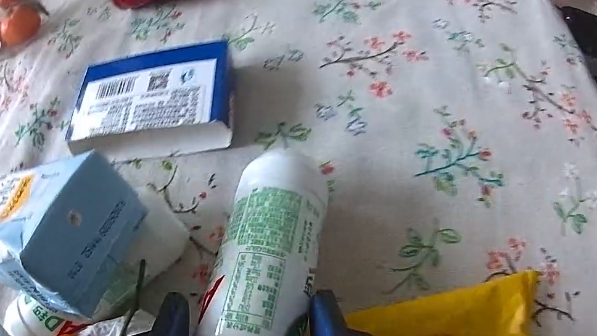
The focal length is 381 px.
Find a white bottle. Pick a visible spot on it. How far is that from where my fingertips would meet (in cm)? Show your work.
Where the fingertips would meet: at (253, 310), depth ~ 12.9 cm
White bottle: at (270, 265), depth ~ 11.7 cm
Forward = object depth - fingertip depth = 11.7 - 12.9 = -1.2 cm
Right of the fingertips ~ 0.5 cm
Down from the fingertips ~ -1.8 cm
Total distance = sqrt(forward**2 + right**2 + down**2) = sqrt((-1.2)**2 + 0.5**2 + (-1.8)**2) = 2.2 cm
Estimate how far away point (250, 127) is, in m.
0.194
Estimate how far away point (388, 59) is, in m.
0.194
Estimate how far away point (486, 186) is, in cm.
15.7
